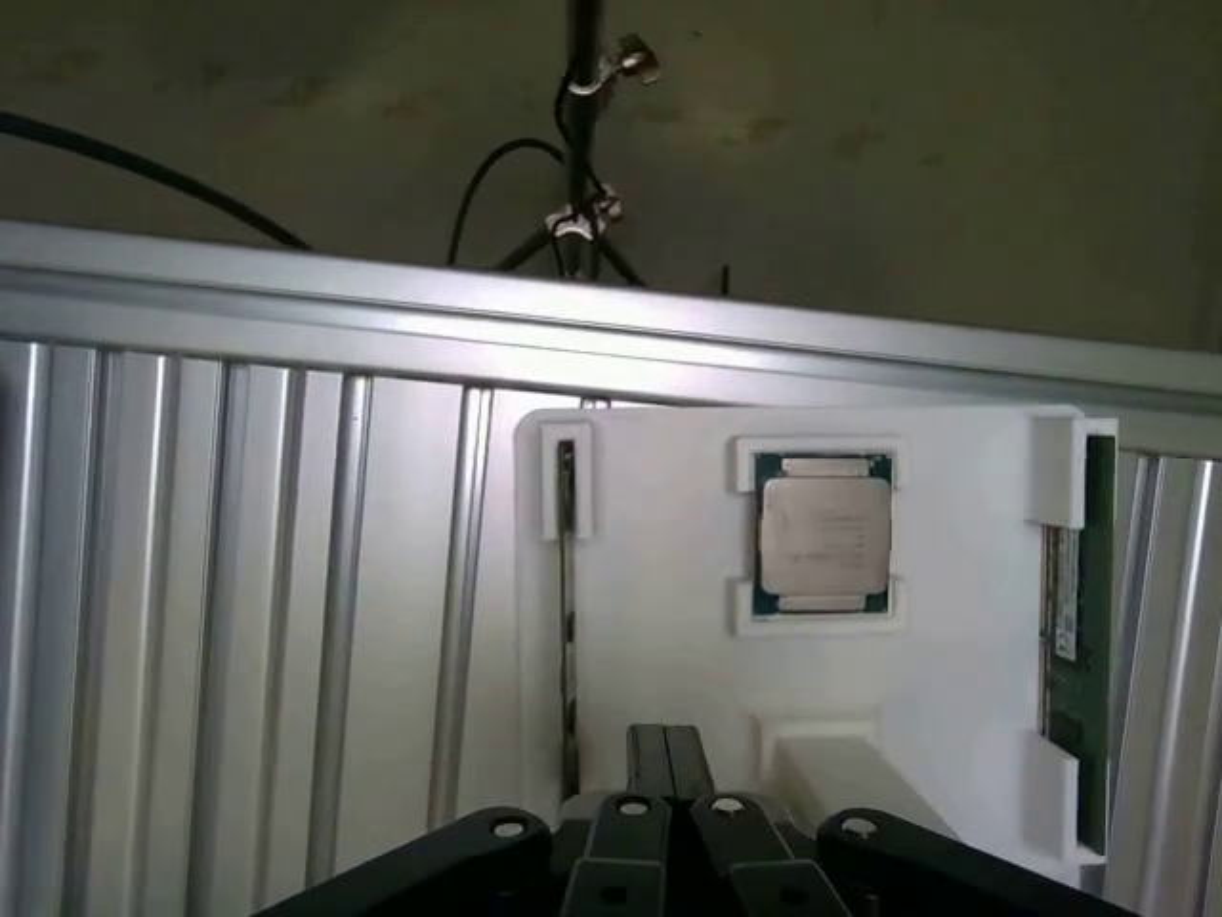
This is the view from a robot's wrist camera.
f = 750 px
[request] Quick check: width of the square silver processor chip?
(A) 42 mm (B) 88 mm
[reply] A
